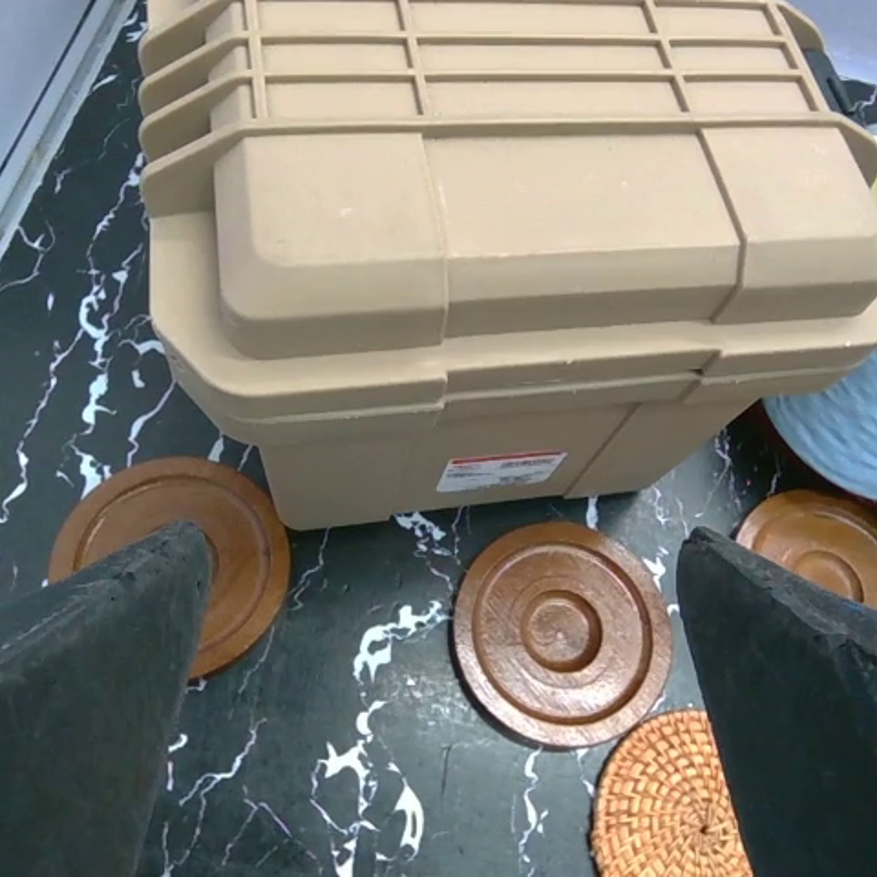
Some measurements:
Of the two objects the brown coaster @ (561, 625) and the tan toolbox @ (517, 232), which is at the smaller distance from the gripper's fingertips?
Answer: the tan toolbox
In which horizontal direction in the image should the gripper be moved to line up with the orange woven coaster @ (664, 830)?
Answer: right
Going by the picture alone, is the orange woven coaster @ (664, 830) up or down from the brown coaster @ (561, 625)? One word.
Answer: down
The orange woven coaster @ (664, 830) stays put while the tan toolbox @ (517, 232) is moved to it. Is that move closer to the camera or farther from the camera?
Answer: farther
